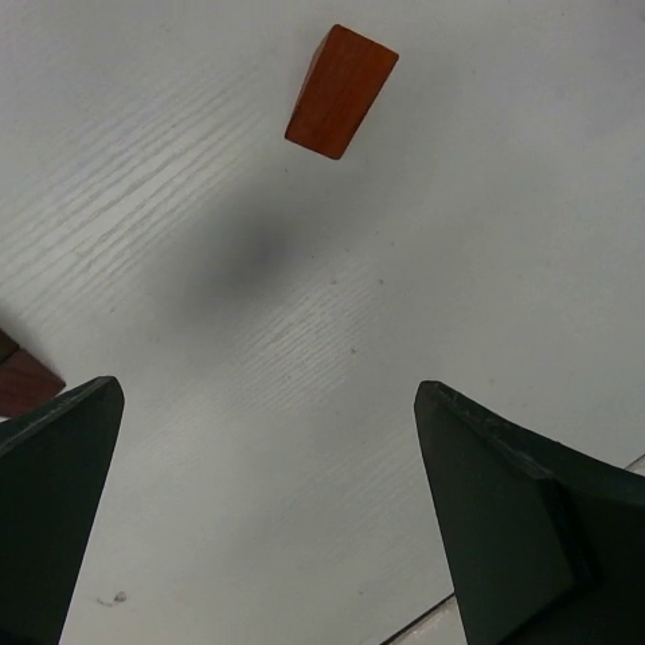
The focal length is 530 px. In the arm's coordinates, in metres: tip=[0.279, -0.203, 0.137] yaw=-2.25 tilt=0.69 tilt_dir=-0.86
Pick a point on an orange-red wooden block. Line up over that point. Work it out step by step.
Orange-red wooden block: pixel (340, 92)
Where the gripper would land: (241, 315)
Offset right in the image ~ 0.042 m
Offset up in the image ~ 0.104 m
Image right, in the arm's axes = (cos(yaw), sin(yaw)) = (cos(-2.25), sin(-2.25)) = (-0.628, -0.778)
Image up, in the arm's axes = (-sin(yaw), cos(yaw)) = (0.778, -0.628)
Move = offset right * image right + offset up * image up = 0.042 * (-0.628, -0.778) + 0.104 * (0.778, -0.628) = (0.055, -0.098) m
New position = tip + move = (0.279, -0.203) + (0.055, -0.098) = (0.334, -0.301) m
Distance to move = sqrt(0.055**2 + (-0.098)**2) = 0.112 m
Lined up already (within 0.02 m)? 0.112 >= 0.02, so no
